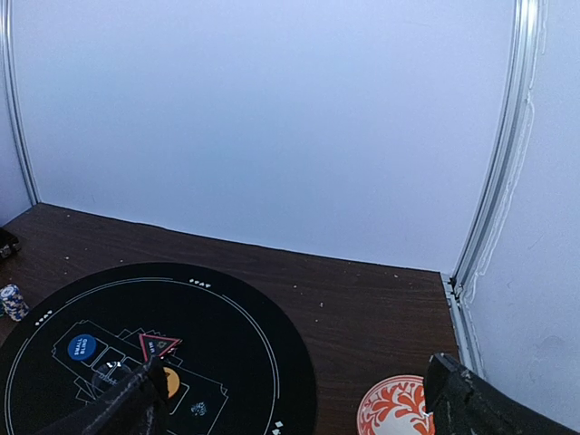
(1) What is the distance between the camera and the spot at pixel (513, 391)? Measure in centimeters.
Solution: Maybe 27.9 centimeters.
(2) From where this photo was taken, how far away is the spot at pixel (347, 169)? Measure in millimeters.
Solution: That's 506 millimeters.
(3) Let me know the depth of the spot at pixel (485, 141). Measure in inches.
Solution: I'd say 16.8 inches.
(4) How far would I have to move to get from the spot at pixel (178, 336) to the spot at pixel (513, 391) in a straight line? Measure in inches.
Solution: Estimated: 18.2 inches.
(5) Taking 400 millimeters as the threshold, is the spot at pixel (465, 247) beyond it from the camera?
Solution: yep
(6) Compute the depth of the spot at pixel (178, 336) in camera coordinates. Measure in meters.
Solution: Close to 0.390 meters.
